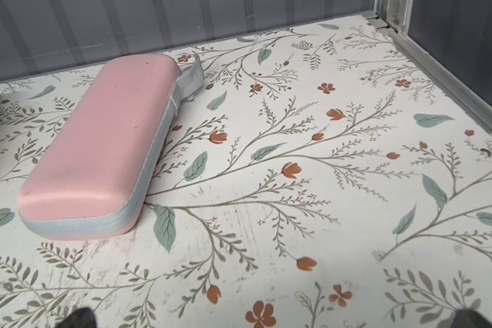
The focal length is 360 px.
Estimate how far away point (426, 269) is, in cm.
21.7
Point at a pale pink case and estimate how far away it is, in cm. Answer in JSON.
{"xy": [104, 148], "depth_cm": 25.0}
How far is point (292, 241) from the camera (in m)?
0.236
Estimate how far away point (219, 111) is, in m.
0.349
